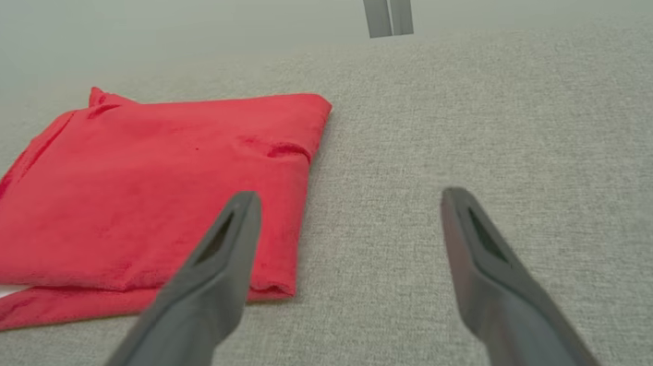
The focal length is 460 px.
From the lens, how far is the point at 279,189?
0.770ft

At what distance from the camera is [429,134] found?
281 millimetres

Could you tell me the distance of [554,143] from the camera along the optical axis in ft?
0.816

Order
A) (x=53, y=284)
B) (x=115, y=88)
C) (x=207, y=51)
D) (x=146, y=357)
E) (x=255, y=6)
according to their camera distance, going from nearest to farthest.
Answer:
(x=146, y=357) → (x=53, y=284) → (x=115, y=88) → (x=255, y=6) → (x=207, y=51)

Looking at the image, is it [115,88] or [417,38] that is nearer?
[417,38]

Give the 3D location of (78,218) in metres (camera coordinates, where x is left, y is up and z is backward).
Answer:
(0.136, -0.020, -0.251)

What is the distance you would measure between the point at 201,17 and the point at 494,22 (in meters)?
0.508

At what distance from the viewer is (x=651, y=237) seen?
0.630 feet

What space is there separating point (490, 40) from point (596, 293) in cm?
26.1

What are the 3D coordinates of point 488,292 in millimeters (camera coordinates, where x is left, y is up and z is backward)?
(-29, -20, -83)

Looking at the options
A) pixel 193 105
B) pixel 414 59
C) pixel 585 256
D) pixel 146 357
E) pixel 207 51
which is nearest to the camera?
pixel 146 357

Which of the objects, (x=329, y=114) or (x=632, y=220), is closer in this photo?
(x=632, y=220)

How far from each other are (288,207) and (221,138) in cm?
6.4

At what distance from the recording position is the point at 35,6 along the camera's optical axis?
902mm

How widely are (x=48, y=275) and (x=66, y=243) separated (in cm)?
1.8

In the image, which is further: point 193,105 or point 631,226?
point 193,105

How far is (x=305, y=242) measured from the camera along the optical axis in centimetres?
23.6

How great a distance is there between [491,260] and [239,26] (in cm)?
80.7

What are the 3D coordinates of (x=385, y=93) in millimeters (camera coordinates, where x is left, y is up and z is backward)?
(-44, 66, -334)

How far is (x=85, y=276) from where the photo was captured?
232 mm

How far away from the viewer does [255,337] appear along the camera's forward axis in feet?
0.667

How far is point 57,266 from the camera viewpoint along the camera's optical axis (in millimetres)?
235

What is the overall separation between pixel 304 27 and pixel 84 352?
2.193 feet
